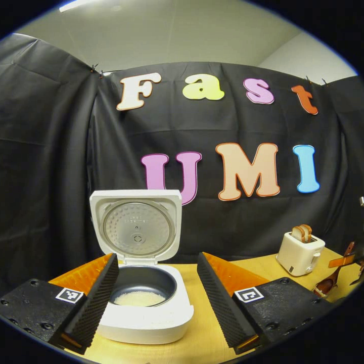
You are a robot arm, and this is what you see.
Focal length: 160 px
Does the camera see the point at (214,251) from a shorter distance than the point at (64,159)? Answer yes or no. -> no
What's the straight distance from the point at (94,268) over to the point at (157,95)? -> approximately 0.953 metres
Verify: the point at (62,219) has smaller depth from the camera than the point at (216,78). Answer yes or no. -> yes
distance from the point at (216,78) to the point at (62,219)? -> approximately 1.170 metres
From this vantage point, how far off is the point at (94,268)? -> approximately 0.100 metres
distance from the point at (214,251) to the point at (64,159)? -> approximately 0.929 metres
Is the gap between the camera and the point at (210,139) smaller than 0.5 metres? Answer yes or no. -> no
